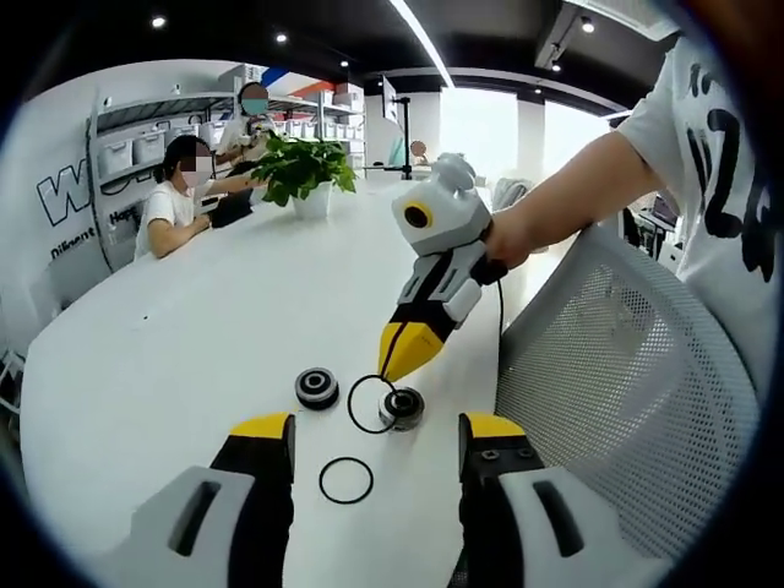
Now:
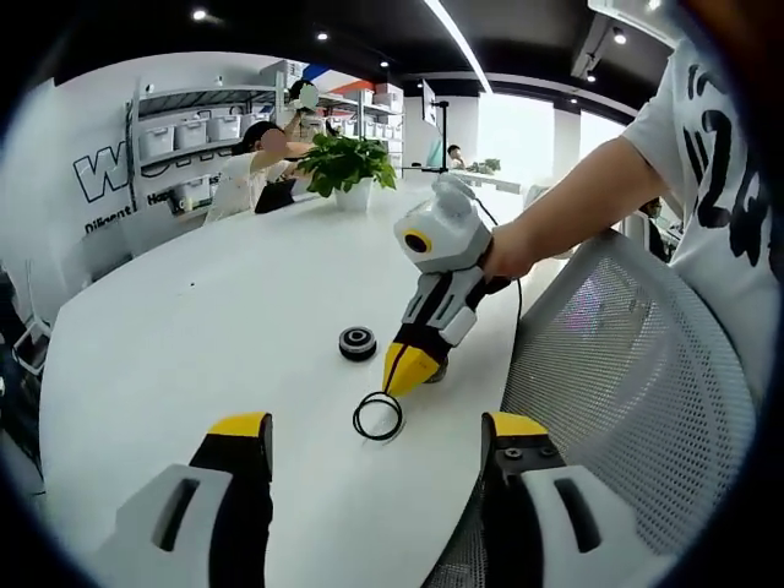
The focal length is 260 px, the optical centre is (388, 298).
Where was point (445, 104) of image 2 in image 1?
[406, 101]
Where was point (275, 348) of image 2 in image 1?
[230, 393]
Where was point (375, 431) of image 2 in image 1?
[351, 492]
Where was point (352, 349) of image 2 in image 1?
[310, 398]
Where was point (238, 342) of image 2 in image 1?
[192, 386]
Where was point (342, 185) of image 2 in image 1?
[299, 192]
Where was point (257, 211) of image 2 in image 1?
[215, 225]
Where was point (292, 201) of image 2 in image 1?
[250, 211]
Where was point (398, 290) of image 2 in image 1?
[364, 309]
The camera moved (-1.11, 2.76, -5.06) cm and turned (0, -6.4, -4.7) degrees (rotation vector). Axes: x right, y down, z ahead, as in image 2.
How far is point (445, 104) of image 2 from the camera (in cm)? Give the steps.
Same point in image 1: (406, 101)
Lens distortion: too large to triangulate
Depth: about 162.4 cm
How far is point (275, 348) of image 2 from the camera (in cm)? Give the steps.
Same point in image 1: (230, 393)
Lens distortion: too large to triangulate
Depth: about 30.1 cm
